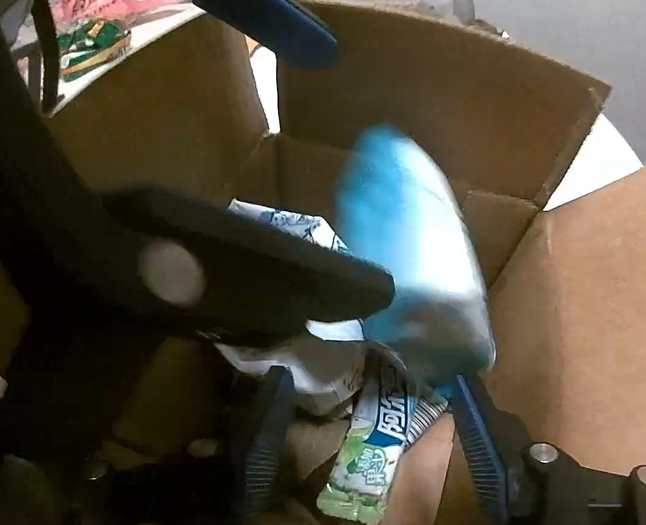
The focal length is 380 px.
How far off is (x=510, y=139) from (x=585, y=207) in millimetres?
45

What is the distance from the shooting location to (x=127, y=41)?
528 millimetres

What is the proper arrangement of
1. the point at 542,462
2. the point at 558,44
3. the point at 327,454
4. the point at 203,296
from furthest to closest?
the point at 558,44 → the point at 327,454 → the point at 542,462 → the point at 203,296

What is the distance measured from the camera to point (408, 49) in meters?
0.117

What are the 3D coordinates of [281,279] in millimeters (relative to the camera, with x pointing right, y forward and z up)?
(-5, 48, -2)

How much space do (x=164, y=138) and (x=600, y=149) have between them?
54.4cm

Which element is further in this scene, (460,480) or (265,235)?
(460,480)

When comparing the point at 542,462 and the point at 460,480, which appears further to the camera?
the point at 460,480

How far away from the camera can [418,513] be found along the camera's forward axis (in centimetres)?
16.6

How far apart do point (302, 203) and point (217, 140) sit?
6.7 centimetres

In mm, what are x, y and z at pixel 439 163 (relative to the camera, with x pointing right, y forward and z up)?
(49, 153, 43)

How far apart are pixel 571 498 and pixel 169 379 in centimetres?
13.0

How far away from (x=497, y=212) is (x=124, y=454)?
6.99 inches

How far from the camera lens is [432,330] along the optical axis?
0.339 ft

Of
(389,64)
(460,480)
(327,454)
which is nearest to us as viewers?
(389,64)

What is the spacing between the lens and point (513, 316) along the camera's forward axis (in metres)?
0.153

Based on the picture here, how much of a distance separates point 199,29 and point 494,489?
0.156 meters

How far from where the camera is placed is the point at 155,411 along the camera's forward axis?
0.390ft

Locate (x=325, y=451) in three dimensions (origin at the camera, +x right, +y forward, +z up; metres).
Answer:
(-0.001, 0.183, -0.099)

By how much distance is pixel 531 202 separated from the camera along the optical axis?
15.1 centimetres

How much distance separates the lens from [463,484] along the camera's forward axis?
5.99 inches

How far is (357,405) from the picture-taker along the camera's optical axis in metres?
0.175

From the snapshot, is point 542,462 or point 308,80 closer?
point 542,462
